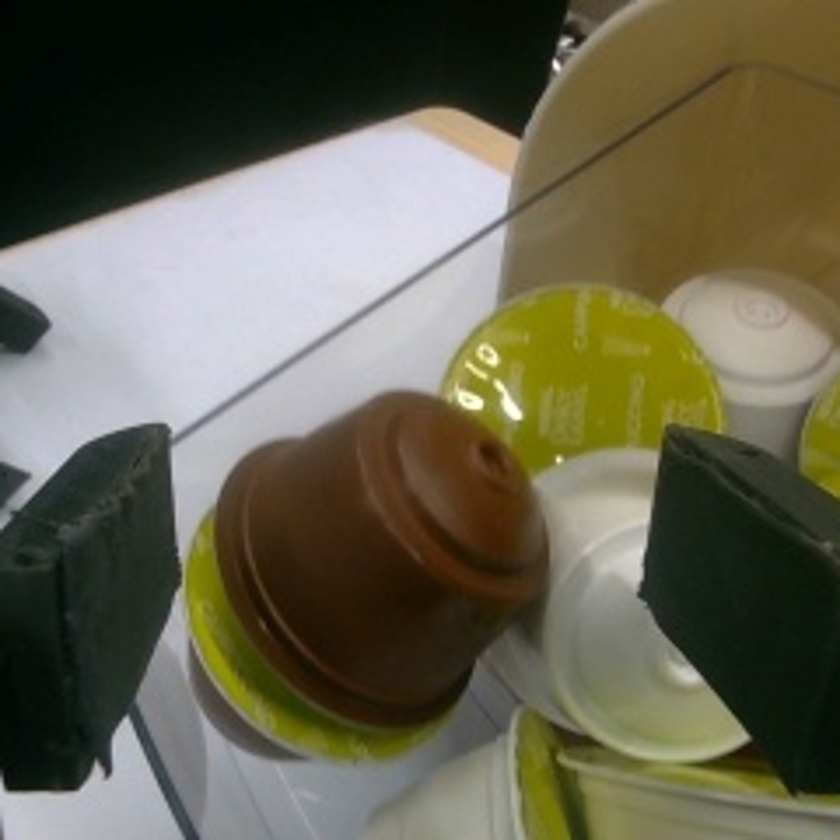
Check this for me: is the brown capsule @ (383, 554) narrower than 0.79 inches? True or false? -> false
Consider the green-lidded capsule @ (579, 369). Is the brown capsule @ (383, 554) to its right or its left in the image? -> left
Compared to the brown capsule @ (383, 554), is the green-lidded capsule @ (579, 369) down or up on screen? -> up
